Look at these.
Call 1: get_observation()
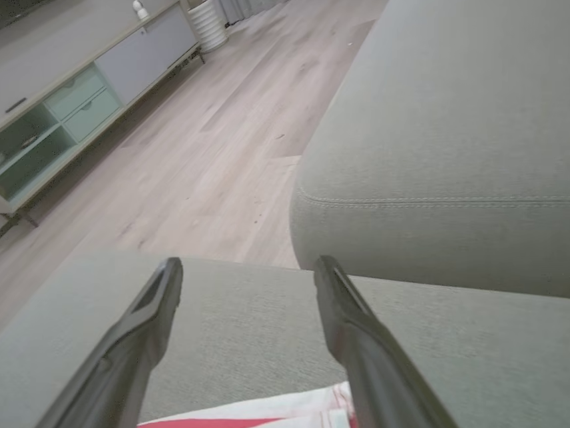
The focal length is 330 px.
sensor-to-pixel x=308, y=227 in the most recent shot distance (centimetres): 47
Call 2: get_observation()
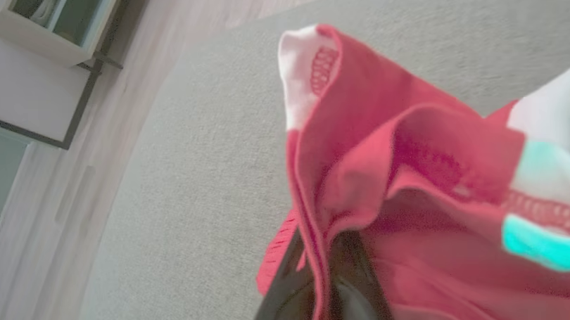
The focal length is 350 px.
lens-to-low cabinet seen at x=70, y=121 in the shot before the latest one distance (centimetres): 188
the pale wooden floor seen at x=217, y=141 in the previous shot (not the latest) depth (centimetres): 157
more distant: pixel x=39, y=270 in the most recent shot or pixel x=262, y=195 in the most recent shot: pixel x=39, y=270 in the most recent shot
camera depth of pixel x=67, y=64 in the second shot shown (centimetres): 198
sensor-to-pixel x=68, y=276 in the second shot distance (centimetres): 153
